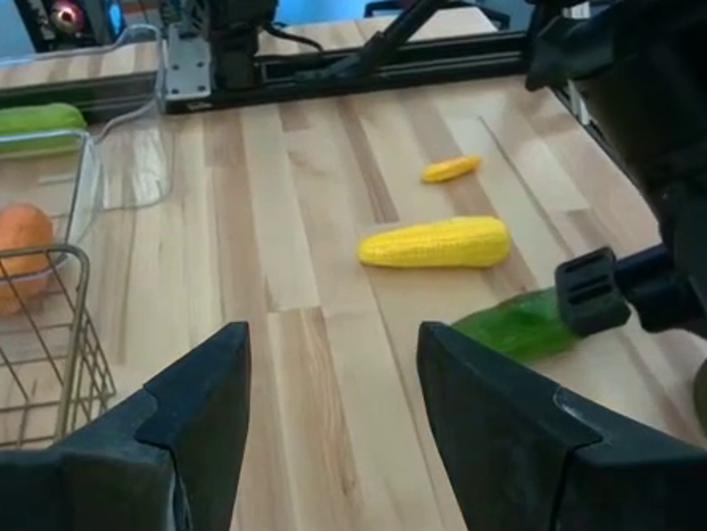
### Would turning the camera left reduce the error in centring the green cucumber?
No.

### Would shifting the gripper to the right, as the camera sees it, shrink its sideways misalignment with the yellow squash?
Yes.

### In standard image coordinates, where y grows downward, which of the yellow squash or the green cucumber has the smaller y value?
The yellow squash.

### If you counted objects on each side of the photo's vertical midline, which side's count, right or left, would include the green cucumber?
Right.

